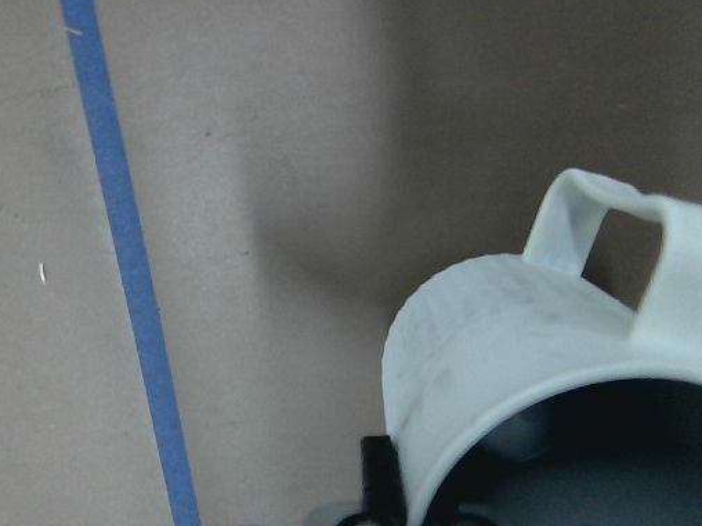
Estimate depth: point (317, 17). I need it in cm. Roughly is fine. I'd say 19 centimeters.
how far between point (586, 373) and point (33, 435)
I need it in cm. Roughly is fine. Approximately 19 centimeters.
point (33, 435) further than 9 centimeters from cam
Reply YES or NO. YES
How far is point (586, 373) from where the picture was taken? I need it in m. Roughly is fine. About 0.13 meters.
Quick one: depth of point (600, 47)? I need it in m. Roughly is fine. I'd say 0.20 meters.
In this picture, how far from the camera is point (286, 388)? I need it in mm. Approximately 225 millimeters.
